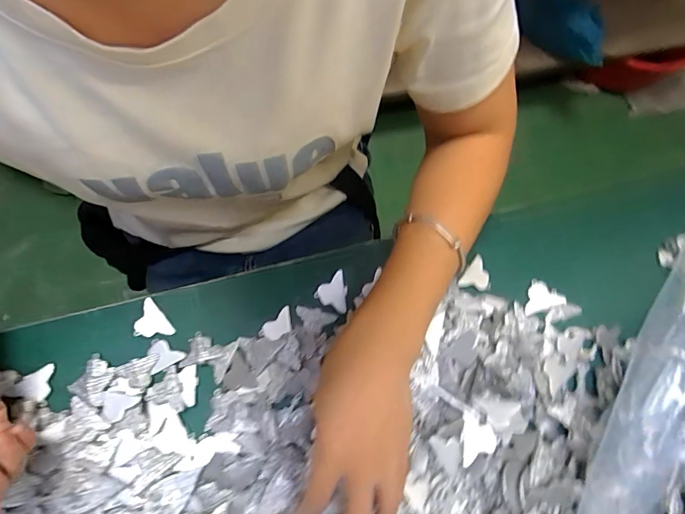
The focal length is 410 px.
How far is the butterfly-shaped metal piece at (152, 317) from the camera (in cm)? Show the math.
Edges: (133, 329), (175, 329)
Physical size ≈ 3.6 cm
Size in pixels = 175 − 133 = 42 px
Distance from the camera = focal length × physical size / size in pixels = 410 × 3.6 / 42 = 35.1 cm
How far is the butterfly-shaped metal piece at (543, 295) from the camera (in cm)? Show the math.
Edges: (526, 302), (566, 302)
Physical size ≈ 3.6 cm
Size in pixels = 566 − 526 = 40 px
Distance from the camera = focal length × physical size / size in pixels = 410 × 3.6 / 40 = 36.9 cm
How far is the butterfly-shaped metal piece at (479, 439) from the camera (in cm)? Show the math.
Edges: (464, 411), (467, 467)
Physical size ≈ 4.3 cm
Size in pixels = √((467 − 464)² + (467 − 411)²) = 56 px
Distance from the camera = focal length × physical size / size in pixels = 410 × 4.3 / 56 = 31.5 cm
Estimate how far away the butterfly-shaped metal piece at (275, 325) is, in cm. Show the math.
Edges: (259, 334), (289, 309)
Physical size ≈ 3.3 cm
Size in pixels = √((289 − 259)² + (334 − 309)²) = 39 px
Distance from the camera = focal length × physical size / size in pixels = 410 × 3.3 / 39 = 34.7 cm
